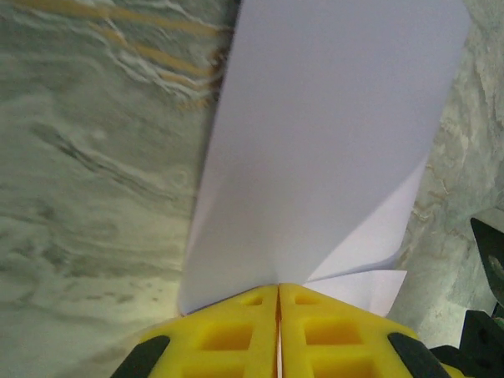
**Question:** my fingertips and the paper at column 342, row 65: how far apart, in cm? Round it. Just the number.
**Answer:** 7

